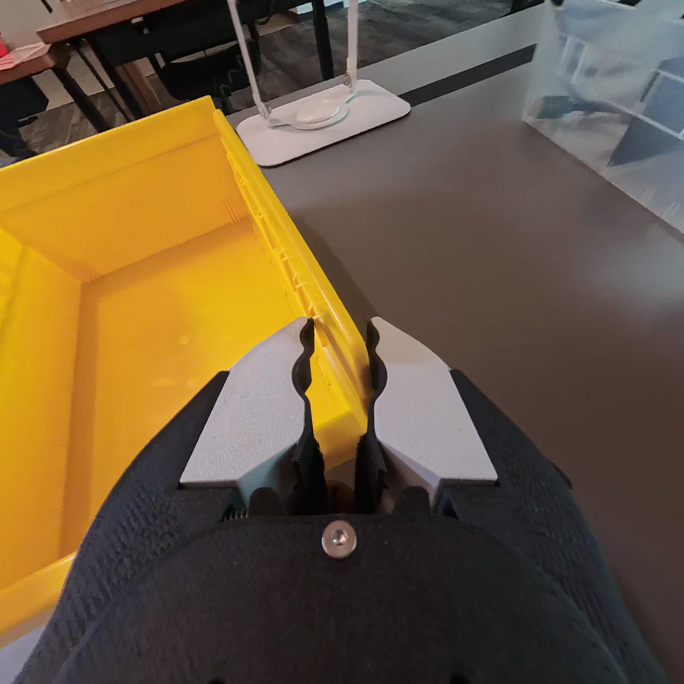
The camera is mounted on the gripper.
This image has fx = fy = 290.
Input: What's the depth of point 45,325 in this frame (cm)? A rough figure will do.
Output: 23 centimetres
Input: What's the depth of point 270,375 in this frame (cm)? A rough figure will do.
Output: 9 centimetres
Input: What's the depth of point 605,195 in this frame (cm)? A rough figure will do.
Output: 26 centimetres
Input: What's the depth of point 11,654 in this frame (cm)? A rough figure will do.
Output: 15 centimetres
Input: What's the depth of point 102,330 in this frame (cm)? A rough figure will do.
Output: 26 centimetres
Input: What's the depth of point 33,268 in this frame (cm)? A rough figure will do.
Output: 25 centimetres
